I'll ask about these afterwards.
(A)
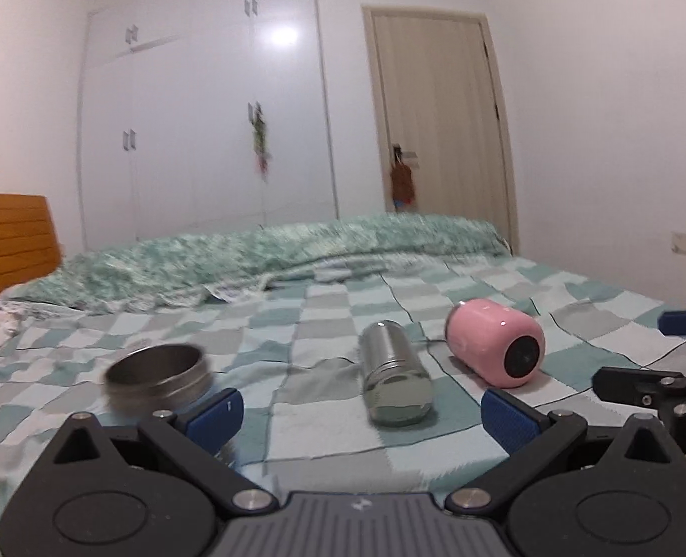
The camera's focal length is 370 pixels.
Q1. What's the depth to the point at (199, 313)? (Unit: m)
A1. That's 0.86 m.

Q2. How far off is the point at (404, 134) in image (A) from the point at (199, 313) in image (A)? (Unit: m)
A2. Roughly 1.85 m.

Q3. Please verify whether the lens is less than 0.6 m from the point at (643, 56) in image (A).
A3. No.

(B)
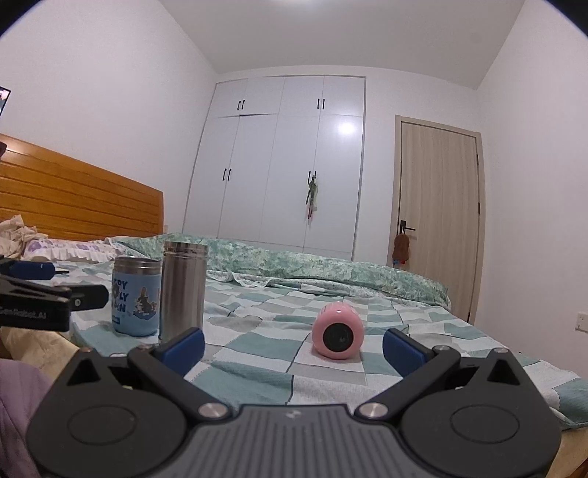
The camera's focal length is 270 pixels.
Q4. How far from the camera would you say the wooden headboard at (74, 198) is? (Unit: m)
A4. Close to 1.26 m.

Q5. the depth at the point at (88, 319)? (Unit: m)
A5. Depth: 0.34 m.

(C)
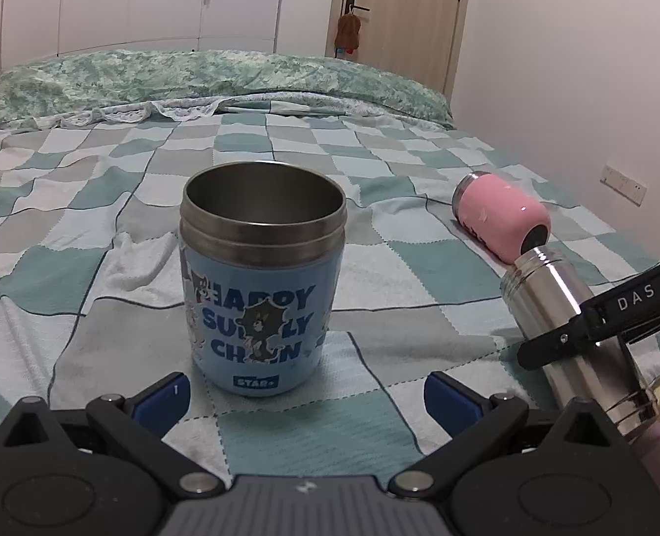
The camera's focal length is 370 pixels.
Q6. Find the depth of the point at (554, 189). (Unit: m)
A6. Around 0.66 m.

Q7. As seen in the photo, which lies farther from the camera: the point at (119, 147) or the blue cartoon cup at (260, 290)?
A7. The point at (119, 147), by depth.

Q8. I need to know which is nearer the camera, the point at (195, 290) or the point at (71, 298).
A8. Pretty sure it's the point at (195, 290).

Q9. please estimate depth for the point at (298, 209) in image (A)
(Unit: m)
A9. Around 2.24 m.

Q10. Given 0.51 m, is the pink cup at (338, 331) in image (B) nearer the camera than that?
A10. Yes.

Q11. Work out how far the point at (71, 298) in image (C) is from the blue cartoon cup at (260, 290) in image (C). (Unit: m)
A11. approx 0.18 m

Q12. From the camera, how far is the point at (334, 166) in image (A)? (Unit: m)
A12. Somewhere near 2.22 m.

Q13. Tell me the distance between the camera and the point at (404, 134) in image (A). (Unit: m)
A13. Somewhere near 2.23 m.

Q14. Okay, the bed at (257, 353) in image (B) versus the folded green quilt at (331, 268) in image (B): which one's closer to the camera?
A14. The bed sits closer.

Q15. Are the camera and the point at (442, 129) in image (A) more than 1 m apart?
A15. Yes.

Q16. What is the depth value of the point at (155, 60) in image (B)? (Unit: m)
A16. It's about 1.64 m away.

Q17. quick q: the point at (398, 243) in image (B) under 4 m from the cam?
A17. Yes.

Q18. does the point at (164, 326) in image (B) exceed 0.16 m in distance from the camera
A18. Yes.

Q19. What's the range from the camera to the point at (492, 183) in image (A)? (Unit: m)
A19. Its depth is about 2.34 m.

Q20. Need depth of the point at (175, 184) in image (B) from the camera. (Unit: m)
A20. The camera is 2.44 m from the point at (175, 184) in image (B).

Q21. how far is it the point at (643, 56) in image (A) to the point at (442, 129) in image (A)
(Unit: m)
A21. Around 1.40 m.

